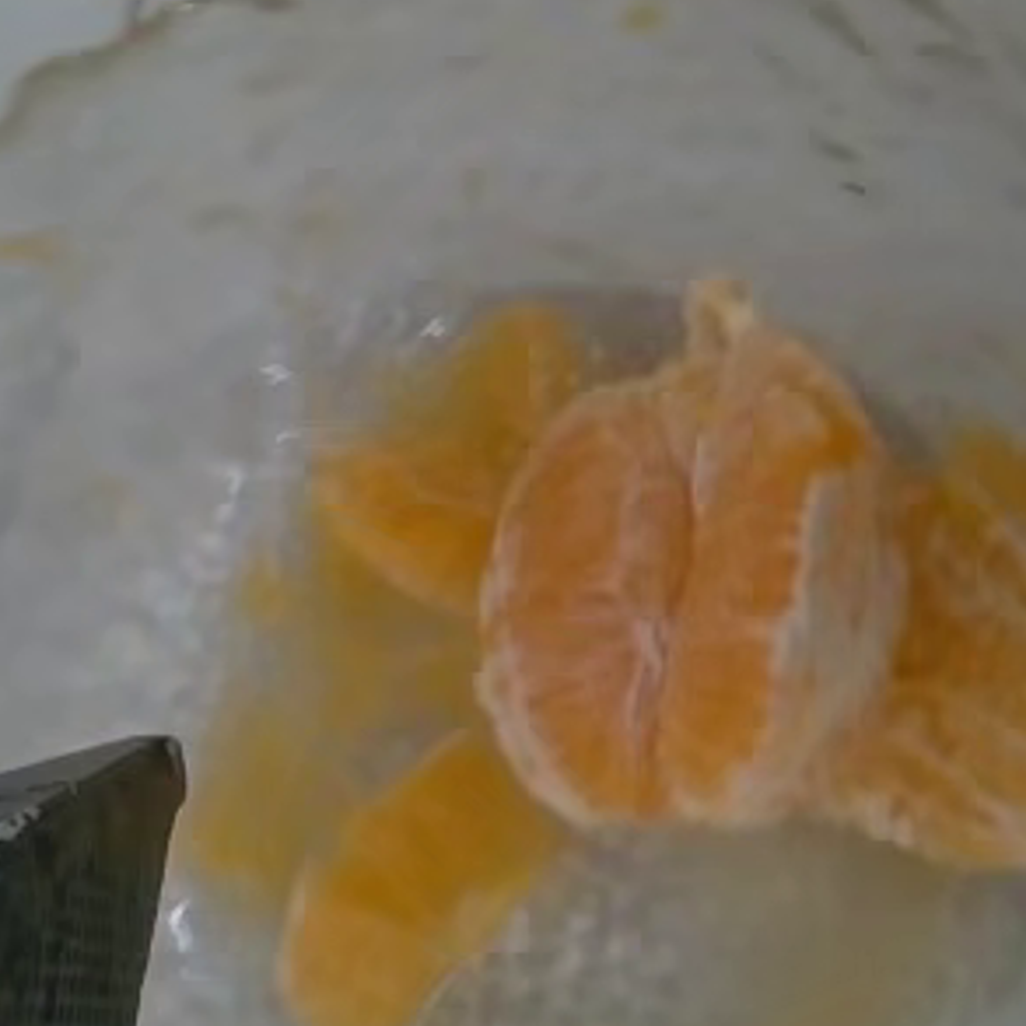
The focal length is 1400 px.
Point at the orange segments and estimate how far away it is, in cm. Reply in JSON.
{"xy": [709, 614], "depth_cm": 14.7}
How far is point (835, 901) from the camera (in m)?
0.17
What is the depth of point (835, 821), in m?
0.16
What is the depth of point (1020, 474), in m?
0.17
